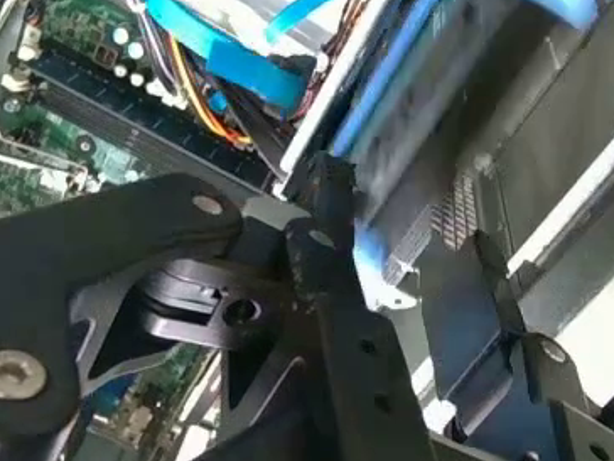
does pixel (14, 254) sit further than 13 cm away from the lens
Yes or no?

no

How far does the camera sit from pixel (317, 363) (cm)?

roughly 8.5 cm

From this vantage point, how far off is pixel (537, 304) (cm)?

roughly 20.7 cm

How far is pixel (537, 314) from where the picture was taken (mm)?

roughly 208 mm

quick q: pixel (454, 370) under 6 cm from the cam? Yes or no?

no

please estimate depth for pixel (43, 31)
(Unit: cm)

roughly 35.7 cm

